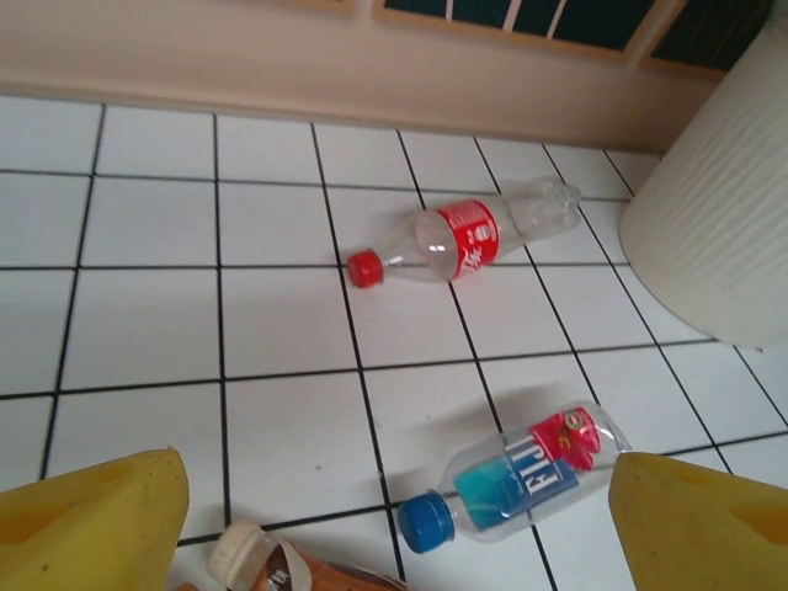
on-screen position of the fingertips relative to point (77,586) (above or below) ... above
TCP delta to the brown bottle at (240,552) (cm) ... left by 8.2, down by 16.1 and forward by 10.0
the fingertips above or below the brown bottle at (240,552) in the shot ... above
